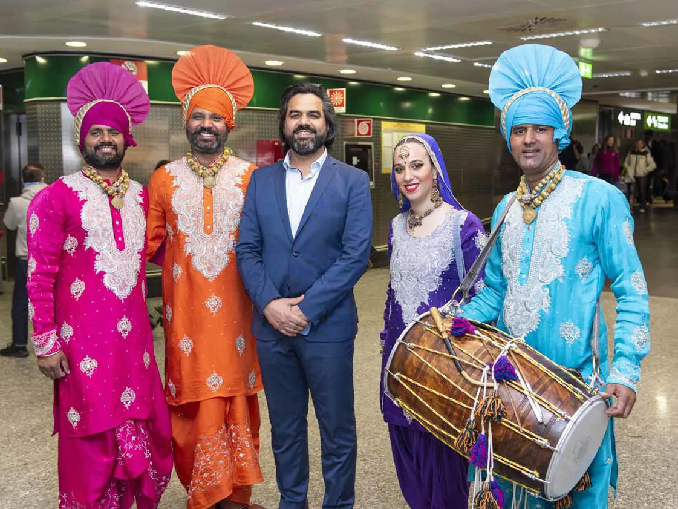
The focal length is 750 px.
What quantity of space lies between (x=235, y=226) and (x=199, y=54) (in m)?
0.85

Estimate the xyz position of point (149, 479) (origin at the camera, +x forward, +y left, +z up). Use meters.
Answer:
(3.35, 0.85, -1.00)

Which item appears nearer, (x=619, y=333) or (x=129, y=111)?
(x=619, y=333)

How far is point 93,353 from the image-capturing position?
126 inches

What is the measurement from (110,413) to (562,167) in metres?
2.11

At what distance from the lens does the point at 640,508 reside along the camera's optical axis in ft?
12.2

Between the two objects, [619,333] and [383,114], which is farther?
[383,114]

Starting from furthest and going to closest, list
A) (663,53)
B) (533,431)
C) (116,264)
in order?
(663,53) → (116,264) → (533,431)

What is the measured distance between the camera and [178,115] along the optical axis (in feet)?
35.4

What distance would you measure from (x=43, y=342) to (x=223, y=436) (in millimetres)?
929

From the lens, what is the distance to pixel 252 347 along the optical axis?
3.57 meters

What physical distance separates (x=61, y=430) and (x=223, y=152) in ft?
4.78

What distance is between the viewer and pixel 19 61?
35.2 feet

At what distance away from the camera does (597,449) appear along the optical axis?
88.8 inches

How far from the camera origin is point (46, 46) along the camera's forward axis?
949 cm

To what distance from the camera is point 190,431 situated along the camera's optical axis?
3.56 metres

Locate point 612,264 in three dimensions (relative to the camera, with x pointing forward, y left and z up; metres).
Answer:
(2.35, -0.86, -0.03)

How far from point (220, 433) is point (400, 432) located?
2.80 feet

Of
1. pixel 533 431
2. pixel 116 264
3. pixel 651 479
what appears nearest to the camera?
pixel 533 431

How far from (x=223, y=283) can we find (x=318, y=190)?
2.14 feet

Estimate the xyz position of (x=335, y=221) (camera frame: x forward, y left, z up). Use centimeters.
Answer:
(320, 1, 14)

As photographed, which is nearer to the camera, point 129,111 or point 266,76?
point 129,111

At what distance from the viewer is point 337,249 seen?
325 centimetres
